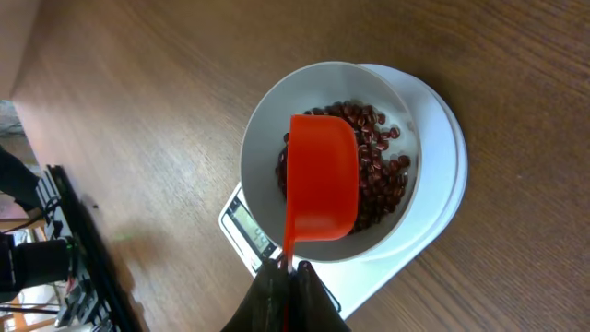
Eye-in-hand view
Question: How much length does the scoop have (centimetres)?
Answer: approximately 4.7 cm

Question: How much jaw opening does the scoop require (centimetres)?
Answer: approximately 2.6 cm

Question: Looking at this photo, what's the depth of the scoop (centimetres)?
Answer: approximately 10.5 cm

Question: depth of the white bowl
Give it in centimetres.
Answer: approximately 19.9 cm

